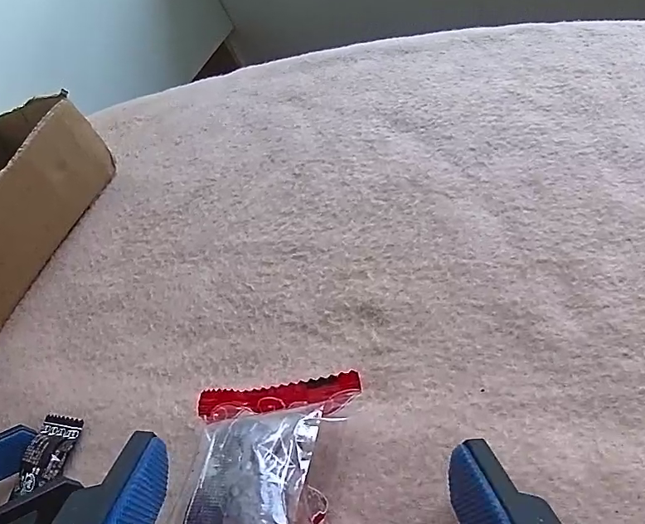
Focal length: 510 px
Tell me the distance between the camera and point (x=623, y=94). Use cm. Use a full sentence.
Looking through the camera, point (x=623, y=94) is about 19.5 centimeters away.
Tell me the distance between the camera and point (x=447, y=132). Use cm. Use a full sentence.
The image puts point (x=447, y=132) at a depth of 21.7 centimeters.
Would you say point (x=206, y=204) or point (x=393, y=327) is farther from the camera? Use a full sentence.
Between point (x=206, y=204) and point (x=393, y=327), the one lying at greater depth is point (x=206, y=204).
Straight-line distance, point (x=365, y=10) to point (x=560, y=61), in cm? Use a full sentence.
The segment joining point (x=365, y=10) and point (x=560, y=61) has a length of 56.7 centimeters.
checking depth order, point (x=560, y=61) or point (x=495, y=380) nearer the camera? Use a full sentence.
Weighing point (x=560, y=61) against point (x=495, y=380) for camera distance, the nearer is point (x=495, y=380).
What is the distance between point (x=206, y=204) and point (x=447, y=132), measured point to point, in cm? Use a full sentence.
The distance separating point (x=206, y=204) and point (x=447, y=132) is roughly 12.0 centimeters.
distance from camera to point (x=365, y=10), in cm? Use a full sentence.
Point (x=365, y=10) sits 71.4 centimeters from the camera.
